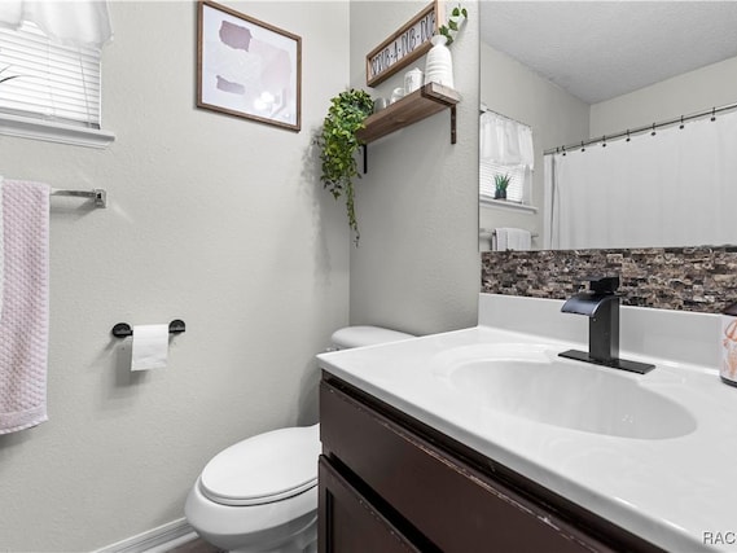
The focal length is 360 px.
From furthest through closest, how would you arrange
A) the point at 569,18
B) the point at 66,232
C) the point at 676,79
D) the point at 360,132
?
1. the point at 360,132
2. the point at 66,232
3. the point at 569,18
4. the point at 676,79

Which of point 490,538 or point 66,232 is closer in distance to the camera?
point 490,538

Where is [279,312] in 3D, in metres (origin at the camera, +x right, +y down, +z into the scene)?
(-0.37, 0.15, 1.54)

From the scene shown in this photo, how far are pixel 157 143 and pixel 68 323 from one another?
65 cm

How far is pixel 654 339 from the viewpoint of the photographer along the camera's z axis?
738 millimetres

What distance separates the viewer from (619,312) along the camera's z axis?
0.78 meters

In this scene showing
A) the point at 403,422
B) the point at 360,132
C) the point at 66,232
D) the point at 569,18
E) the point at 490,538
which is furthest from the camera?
the point at 360,132

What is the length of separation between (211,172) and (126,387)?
2.64 feet

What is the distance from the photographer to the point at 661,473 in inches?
13.8

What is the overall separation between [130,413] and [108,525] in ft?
1.19

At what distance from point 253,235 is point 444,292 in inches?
31.0

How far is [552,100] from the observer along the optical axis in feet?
3.04

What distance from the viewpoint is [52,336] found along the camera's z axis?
3.73ft

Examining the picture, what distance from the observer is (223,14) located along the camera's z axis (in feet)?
4.54

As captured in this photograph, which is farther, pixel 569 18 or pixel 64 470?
pixel 64 470

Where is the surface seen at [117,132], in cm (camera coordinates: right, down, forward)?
(-82, -47, 122)

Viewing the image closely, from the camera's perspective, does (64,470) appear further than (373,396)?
Yes

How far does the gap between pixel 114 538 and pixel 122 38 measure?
1.65m

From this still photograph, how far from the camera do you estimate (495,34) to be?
3.50 ft

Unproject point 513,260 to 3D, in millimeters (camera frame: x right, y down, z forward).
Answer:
(424, -45, 1035)

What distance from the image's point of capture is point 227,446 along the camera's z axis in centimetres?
142

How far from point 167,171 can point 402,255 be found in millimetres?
890

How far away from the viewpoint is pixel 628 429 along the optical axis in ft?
2.04
